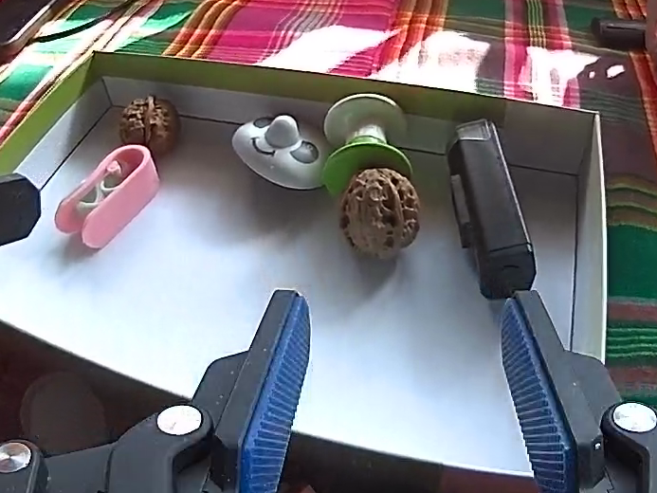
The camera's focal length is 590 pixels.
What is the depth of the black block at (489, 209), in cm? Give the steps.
Real size ≈ 2.2 cm
Edges: (458, 219), (518, 201)
Apparent size = √((518 − 458)² + (219 − 201)²) = 63 px
Depth = focal length × real size / apparent size = 590 × 2.2 / 63 = 20.6 cm
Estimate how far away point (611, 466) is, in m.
0.07
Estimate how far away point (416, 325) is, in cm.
19.3
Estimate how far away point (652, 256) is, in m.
0.21
